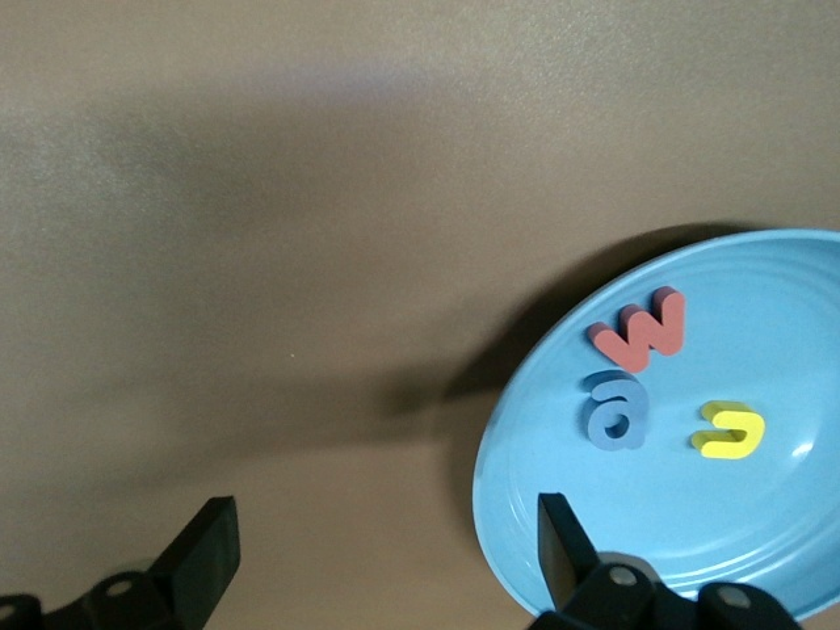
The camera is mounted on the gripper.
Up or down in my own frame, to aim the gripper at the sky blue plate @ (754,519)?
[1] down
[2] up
1
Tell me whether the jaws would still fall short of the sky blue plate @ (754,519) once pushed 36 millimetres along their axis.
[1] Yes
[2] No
1
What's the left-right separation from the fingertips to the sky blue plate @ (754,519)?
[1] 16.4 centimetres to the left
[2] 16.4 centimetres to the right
2
